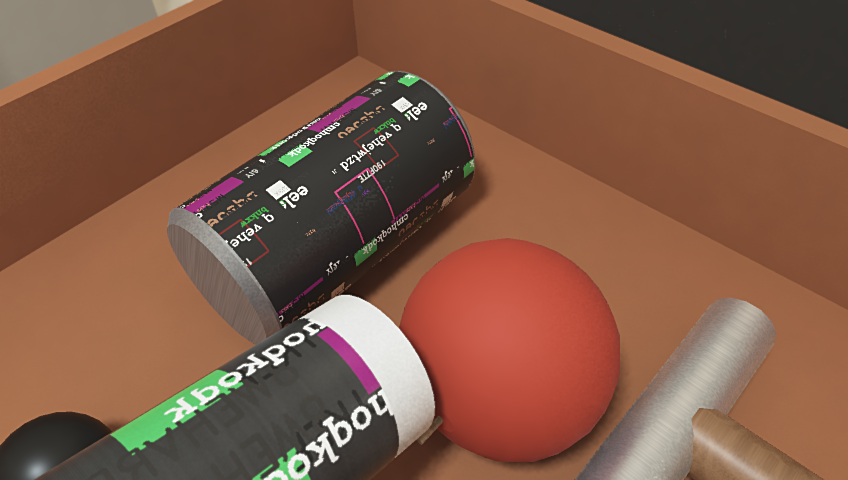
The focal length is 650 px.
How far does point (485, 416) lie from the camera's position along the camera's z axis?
0.636ft

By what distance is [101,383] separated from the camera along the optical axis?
0.26 metres

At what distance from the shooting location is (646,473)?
0.21 meters

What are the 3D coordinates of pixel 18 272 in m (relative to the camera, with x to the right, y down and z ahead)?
(-0.186, 0.015, 0.300)

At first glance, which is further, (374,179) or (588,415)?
(374,179)

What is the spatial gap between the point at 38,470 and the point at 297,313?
93 mm

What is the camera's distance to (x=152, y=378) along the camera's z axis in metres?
0.26

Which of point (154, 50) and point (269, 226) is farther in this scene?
point (154, 50)

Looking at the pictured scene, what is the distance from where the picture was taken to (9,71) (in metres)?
1.27

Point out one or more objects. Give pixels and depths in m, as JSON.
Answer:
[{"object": "can", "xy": [323, 204], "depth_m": 0.242}]

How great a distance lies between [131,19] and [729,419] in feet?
5.07

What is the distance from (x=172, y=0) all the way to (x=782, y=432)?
5.881 ft

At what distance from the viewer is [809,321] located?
276mm

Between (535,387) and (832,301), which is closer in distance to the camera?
(535,387)

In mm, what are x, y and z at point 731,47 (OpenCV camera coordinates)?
(242, -151, 514)

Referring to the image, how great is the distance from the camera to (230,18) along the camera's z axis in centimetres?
32.6

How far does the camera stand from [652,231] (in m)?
0.31

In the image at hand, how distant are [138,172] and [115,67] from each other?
57 mm
